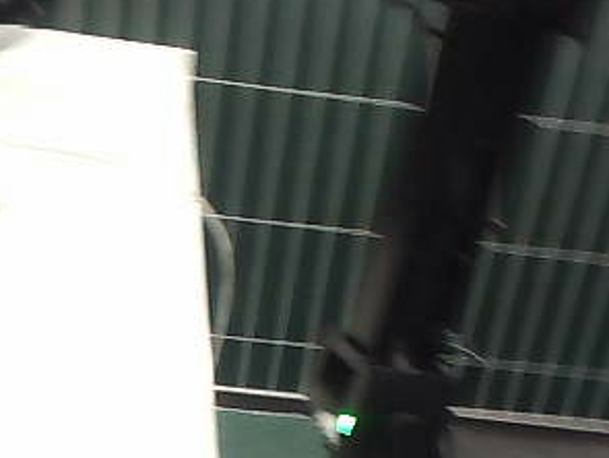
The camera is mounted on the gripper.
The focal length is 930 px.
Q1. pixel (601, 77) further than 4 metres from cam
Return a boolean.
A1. False

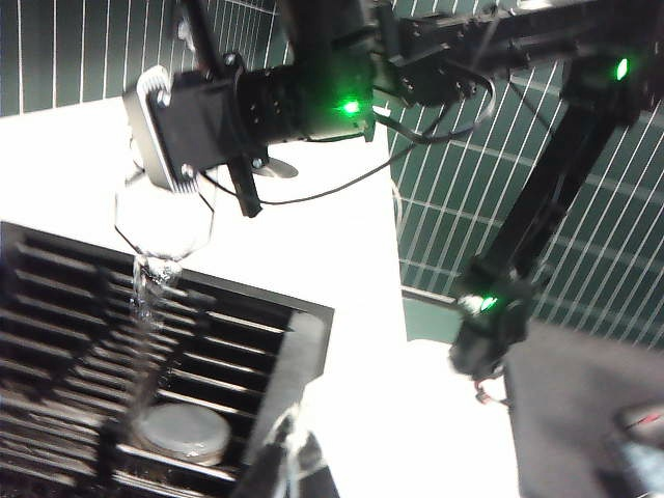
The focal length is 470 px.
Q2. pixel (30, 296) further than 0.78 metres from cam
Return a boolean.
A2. False

